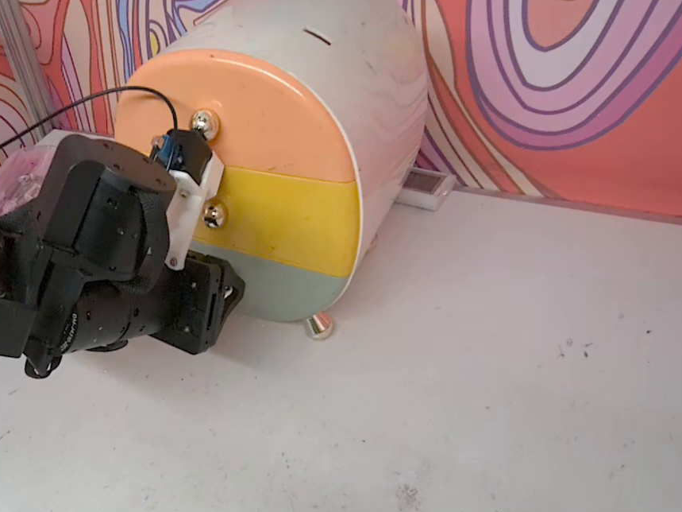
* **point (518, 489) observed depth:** 44 centimeters
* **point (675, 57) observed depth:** 62 centimeters
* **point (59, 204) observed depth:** 27 centimeters
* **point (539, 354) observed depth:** 53 centimeters
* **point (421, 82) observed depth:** 55 centimeters
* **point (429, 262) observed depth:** 61 centimeters
